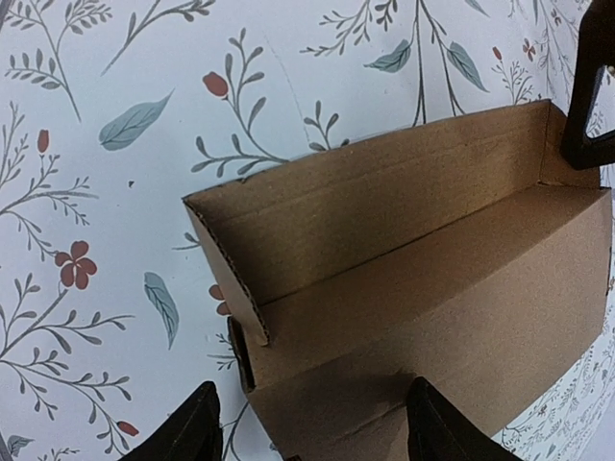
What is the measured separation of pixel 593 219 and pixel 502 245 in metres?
0.056

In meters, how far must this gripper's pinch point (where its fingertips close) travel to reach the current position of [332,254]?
0.054

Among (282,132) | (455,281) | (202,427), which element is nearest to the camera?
(202,427)

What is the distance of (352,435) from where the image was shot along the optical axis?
8.6 centimetres

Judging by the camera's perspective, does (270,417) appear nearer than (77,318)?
Yes

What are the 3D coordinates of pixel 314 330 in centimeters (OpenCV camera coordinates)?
(0.2, 3.1, 9.7)

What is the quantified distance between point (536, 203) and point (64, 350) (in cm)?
21.8

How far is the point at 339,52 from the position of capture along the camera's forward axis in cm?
11.9

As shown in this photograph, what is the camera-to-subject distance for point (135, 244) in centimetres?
10.9

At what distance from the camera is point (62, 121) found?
9.3cm

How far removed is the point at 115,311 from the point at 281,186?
0.081 metres

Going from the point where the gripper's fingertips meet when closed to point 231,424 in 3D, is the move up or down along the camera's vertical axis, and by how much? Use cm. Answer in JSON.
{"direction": "down", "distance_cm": 3.8}

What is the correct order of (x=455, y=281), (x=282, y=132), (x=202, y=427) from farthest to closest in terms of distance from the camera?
(x=282, y=132) → (x=455, y=281) → (x=202, y=427)

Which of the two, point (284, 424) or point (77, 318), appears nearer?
point (284, 424)

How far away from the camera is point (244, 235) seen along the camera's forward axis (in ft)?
0.380

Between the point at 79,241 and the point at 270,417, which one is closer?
the point at 270,417

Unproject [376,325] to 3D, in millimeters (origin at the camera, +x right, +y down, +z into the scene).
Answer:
(19, 28, 90)

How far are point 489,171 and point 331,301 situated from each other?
9.8 cm

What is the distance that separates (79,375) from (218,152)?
0.112 metres

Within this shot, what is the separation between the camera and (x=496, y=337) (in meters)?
0.098

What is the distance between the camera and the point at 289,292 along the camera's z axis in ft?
0.402

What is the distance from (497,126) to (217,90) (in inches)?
5.07

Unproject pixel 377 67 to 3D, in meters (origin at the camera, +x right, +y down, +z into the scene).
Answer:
(0.029, -0.068, 0.125)

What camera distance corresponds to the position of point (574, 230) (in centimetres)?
10.3

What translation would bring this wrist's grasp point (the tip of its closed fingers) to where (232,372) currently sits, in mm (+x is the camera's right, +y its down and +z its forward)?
(-34, 8, 33)

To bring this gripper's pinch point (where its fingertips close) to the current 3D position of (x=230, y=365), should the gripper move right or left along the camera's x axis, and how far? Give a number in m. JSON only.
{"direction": "left", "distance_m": 0.034}

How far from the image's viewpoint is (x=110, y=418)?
113 mm
